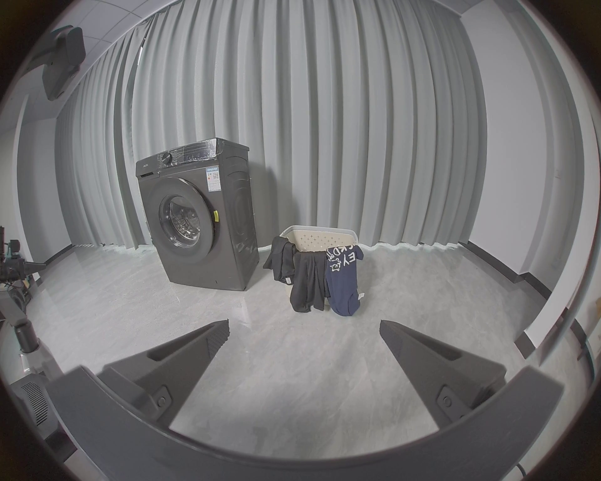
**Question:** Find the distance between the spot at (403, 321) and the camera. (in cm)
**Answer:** Roughly 69.0cm.

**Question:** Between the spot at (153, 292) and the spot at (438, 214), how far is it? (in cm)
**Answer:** Best guess: 244.1cm.

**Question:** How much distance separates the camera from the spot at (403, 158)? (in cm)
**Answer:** I'd say 109.8cm.

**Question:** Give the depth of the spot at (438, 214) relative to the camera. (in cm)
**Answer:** Somewhere near 124.7cm.

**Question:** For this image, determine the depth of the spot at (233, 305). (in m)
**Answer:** The spot at (233, 305) sits about 0.837m away.

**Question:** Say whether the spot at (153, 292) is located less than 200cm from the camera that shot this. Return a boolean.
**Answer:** True

